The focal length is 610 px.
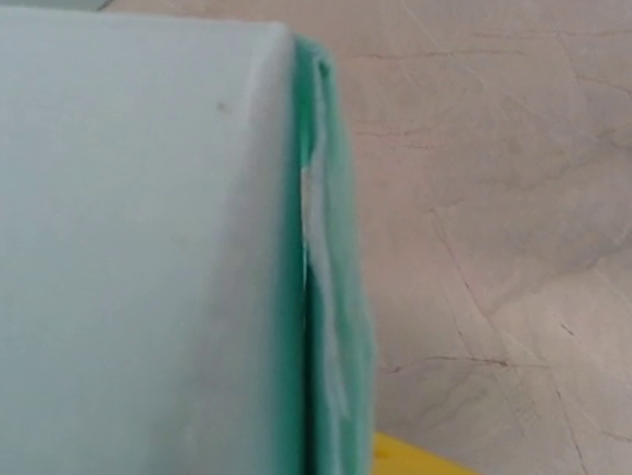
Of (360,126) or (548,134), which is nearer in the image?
(548,134)

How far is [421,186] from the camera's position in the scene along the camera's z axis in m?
0.227

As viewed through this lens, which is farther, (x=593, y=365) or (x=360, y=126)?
(x=360, y=126)

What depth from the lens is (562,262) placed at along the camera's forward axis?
0.207 m

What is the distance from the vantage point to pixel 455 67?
0.750 feet

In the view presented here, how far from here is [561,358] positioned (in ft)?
0.667

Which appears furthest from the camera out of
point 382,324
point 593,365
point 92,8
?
point 92,8

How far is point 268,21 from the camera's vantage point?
0.259 meters

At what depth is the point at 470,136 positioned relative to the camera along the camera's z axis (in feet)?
0.732

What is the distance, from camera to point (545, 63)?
0.218 meters

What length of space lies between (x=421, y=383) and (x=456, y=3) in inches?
5.58

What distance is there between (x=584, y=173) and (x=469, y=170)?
1.49 inches

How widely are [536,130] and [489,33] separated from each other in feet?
0.135

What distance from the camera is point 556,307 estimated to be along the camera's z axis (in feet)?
0.675

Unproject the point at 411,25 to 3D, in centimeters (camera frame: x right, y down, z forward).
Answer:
(3.7, -8.2, 23.7)

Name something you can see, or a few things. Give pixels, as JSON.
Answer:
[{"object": "teal panel", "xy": [35, 298]}]

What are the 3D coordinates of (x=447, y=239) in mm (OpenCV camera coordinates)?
(47, 0, 221)

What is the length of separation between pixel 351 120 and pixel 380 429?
4.55 inches
